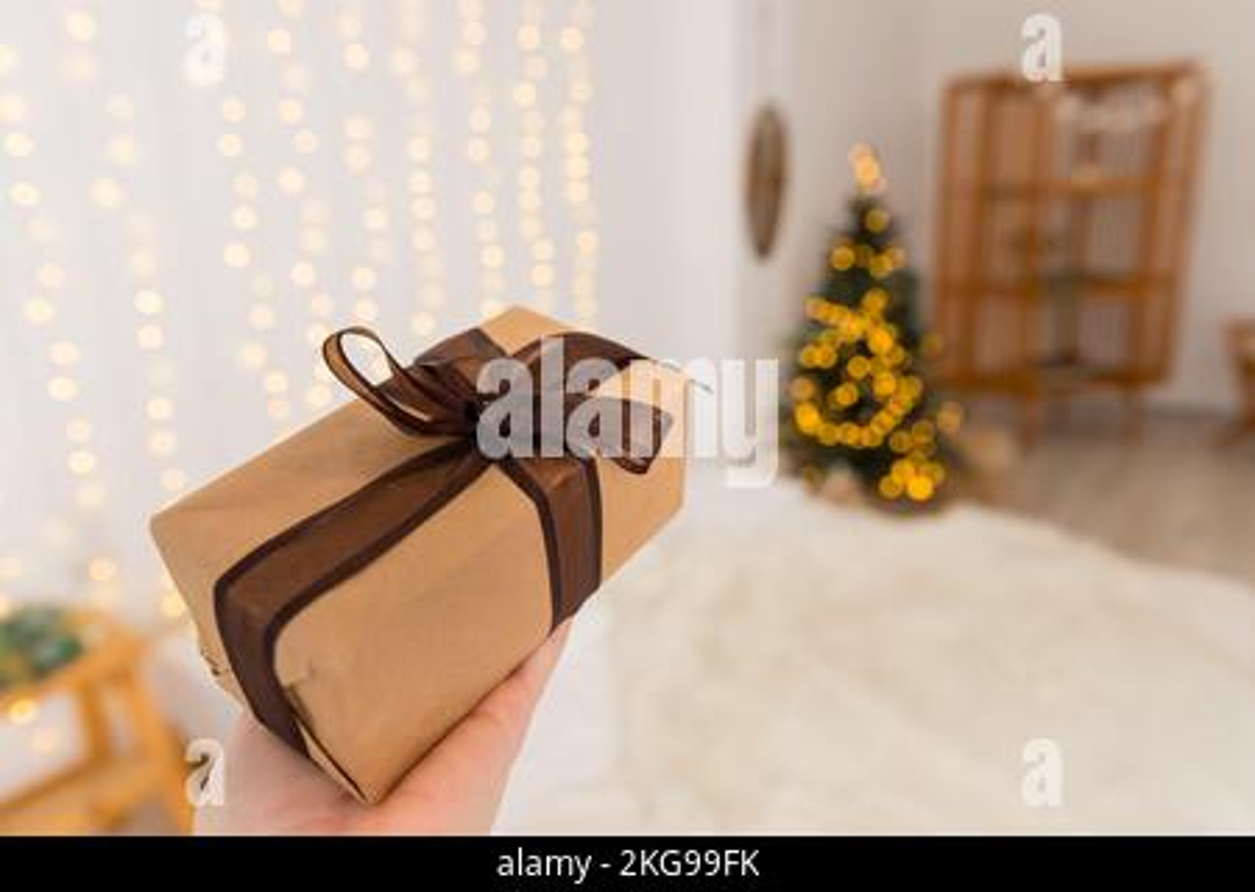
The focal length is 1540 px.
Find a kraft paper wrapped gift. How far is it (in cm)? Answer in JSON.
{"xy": [411, 550], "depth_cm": 49.2}
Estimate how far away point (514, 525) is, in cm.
51.3
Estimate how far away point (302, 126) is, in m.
0.626
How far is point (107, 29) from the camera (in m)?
0.587
